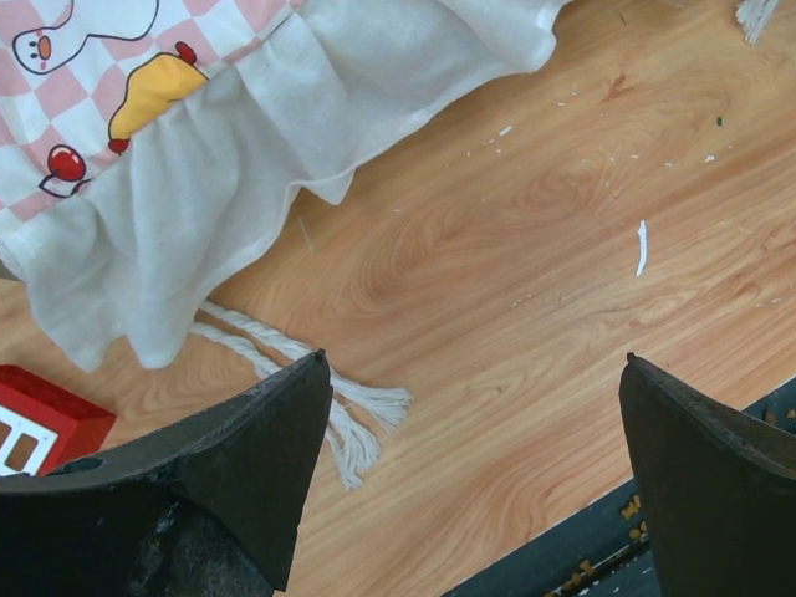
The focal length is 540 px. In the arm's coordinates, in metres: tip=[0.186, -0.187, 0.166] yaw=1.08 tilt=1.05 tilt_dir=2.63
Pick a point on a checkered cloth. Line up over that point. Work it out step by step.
Checkered cloth: at (21, 112)
Where the gripper would land: (465, 378)
Error right in the picture ≈ -0.157 m
Error up in the picture ≈ 0.086 m
Picture right, in the arm's axes = (cos(yaw), sin(yaw)) = (cos(1.08), sin(1.08)) = (0.471, 0.882)
Picture up, in the arm's axes = (-sin(yaw), cos(yaw)) = (-0.882, 0.471)
Move = error right × picture right + error up × picture up = -0.157 × (0.471, 0.882) + 0.086 × (-0.882, 0.471) = (-0.150, -0.098) m
New position = tip + move = (0.186, -0.187) + (-0.150, -0.098) = (0.036, -0.285) m
Distance to move = √((-0.150)² + (-0.098)²) = 0.179 m
Lined up already (within 0.02 m)? 0.179 ≥ 0.02, so no
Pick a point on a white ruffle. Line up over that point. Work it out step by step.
White ruffle: at (362, 67)
Where the gripper would land: (465, 378)
Error right in the picture ≈ -0.047 m
Error up in the picture ≈ 0.124 m
Picture right, in the arm's axes = (cos(yaw), sin(yaw)) = (cos(1.08), sin(1.08)) = (0.471, 0.882)
Picture up, in the arm's axes = (-sin(yaw), cos(yaw)) = (-0.882, 0.471)
Move = error right × picture right + error up × picture up = -0.047 × (0.471, 0.882) + 0.124 × (-0.882, 0.471) = (-0.132, 0.017) m
New position = tip + move = (0.186, -0.187) + (-0.132, 0.017) = (0.054, -0.170) m
Distance to move = √((-0.132)² + 0.017²) = 0.133 m
Lined up already (within 0.02 m)? 0.133 ≥ 0.02, so no
